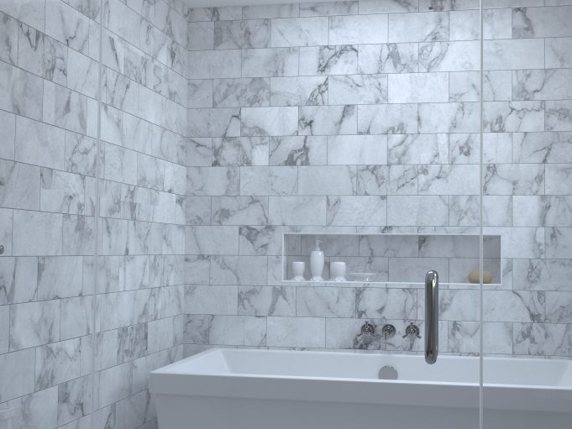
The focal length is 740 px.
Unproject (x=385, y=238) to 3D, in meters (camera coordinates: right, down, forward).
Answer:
(0.78, 0.19, 5.80)

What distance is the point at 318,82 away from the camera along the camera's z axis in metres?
6.32

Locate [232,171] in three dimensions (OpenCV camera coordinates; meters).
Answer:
(-0.44, -0.35, 6.13)

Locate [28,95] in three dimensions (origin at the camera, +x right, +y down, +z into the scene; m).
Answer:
(-1.77, -0.82, 5.27)

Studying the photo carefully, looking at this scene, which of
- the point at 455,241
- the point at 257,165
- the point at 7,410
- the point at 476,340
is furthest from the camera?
the point at 257,165

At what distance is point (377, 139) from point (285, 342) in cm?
181

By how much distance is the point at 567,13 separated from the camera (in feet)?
20.5

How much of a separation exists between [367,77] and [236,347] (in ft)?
8.21

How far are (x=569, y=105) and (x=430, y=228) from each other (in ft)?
5.25

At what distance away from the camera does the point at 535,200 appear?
5714 mm

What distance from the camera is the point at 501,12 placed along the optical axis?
6320 millimetres

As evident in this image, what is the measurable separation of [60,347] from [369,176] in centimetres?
265

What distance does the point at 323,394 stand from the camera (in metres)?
4.53

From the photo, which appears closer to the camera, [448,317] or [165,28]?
[448,317]

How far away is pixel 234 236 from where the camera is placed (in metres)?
5.90

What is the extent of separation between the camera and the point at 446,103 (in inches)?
240

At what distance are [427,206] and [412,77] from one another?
1.18 metres

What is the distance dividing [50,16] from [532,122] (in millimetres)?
3808

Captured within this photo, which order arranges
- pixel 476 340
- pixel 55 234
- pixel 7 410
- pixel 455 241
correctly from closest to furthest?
pixel 7 410 → pixel 55 234 → pixel 476 340 → pixel 455 241

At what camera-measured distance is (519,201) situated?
5719mm

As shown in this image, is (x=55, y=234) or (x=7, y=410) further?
(x=55, y=234)

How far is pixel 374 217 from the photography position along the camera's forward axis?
578cm

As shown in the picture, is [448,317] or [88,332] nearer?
[88,332]
